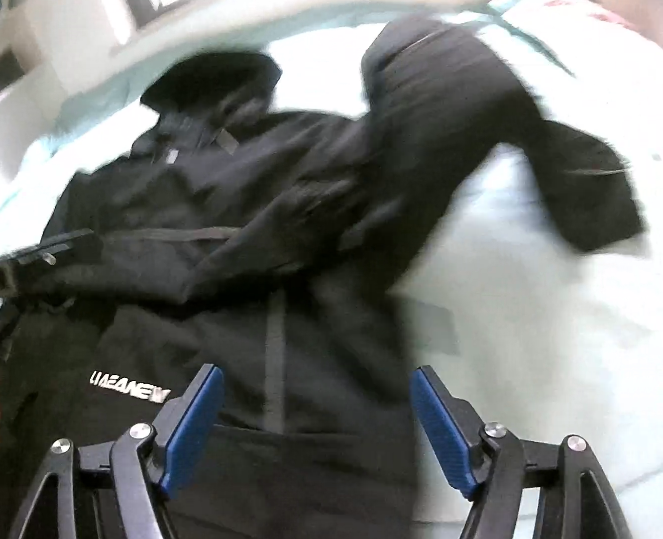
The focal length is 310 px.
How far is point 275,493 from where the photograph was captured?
0.390ft

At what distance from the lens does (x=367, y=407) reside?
145 millimetres

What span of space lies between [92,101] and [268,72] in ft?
2.993

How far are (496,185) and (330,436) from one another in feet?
0.805

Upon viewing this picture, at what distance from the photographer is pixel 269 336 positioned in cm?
18.3

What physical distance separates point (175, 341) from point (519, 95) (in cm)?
26.0

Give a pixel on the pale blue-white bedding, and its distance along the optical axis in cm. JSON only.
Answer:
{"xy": [570, 331], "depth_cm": 15.6}

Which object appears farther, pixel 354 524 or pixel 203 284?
pixel 203 284

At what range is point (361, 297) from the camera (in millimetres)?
185

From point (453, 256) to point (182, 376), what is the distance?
7.86 inches

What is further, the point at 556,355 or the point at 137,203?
the point at 137,203

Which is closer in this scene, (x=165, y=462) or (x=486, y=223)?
(x=165, y=462)

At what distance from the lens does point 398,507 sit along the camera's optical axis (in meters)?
0.113

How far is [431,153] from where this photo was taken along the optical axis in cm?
14.7

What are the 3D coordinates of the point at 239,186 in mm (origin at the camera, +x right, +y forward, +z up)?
(-92, 292, 84)

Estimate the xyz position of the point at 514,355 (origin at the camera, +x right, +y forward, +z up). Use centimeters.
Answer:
(11.3, 15.9, -5.1)

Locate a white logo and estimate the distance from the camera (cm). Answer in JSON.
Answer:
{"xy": [130, 385], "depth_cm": 15.9}

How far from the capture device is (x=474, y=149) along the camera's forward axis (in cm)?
14.2

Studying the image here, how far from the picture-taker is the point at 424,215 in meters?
0.171
